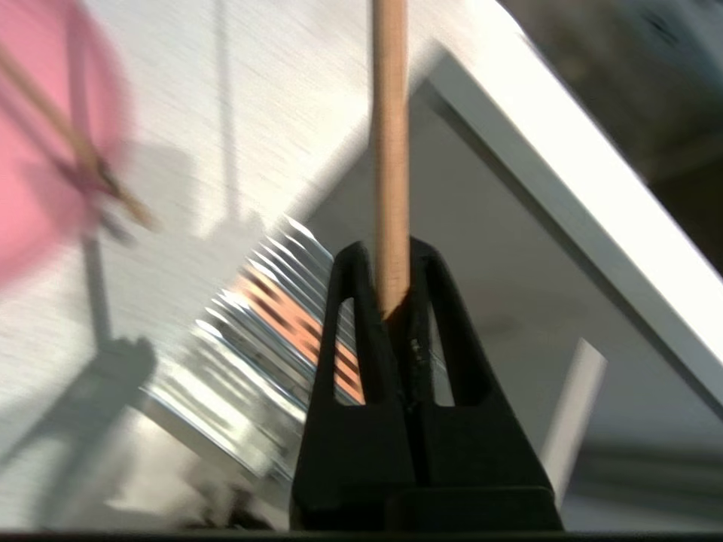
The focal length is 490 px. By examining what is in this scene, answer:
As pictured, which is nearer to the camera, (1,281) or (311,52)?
(1,281)

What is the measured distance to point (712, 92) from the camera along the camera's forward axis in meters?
0.85

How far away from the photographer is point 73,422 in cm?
23.3

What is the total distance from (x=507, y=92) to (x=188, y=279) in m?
0.37

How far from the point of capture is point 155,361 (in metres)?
0.26

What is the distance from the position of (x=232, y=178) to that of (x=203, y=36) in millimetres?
105

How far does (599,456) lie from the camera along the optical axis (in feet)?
2.83

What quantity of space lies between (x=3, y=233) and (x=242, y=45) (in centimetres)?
20.4

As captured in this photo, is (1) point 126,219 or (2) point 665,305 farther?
(2) point 665,305

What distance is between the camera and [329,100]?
371 mm

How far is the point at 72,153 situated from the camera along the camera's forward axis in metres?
0.26

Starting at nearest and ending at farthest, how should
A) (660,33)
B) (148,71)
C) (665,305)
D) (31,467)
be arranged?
(31,467)
(148,71)
(665,305)
(660,33)

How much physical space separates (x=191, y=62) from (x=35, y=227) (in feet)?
0.50

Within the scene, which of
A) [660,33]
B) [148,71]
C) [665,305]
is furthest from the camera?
[660,33]

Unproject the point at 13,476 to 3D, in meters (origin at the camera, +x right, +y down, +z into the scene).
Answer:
(-0.159, 0.094, 0.215)

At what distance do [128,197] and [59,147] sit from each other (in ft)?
0.14

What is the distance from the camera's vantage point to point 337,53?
0.39 meters

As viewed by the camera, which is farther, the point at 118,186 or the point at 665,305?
the point at 665,305

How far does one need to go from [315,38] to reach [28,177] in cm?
23.7

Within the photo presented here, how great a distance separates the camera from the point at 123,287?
0.26 meters

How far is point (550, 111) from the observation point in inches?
20.41

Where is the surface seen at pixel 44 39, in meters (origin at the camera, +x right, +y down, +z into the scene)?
(-0.170, -0.125, 0.256)

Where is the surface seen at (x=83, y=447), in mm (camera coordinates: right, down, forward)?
(-137, 87, 233)
